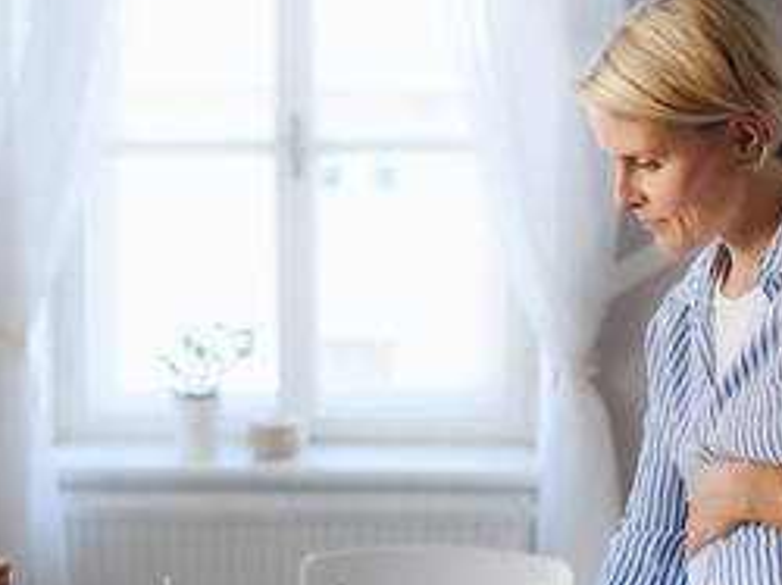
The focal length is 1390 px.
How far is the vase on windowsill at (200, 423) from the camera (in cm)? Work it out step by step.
Endpoints: (196, 394), (198, 461)
Real size ≈ 15.1 cm
Size in pixels = √((198 - 196)² + (461 - 394)²) = 67 px
Distance = focal length × real size / size in pixels = 1390 × 15.1 / 67 = 313.3 cm
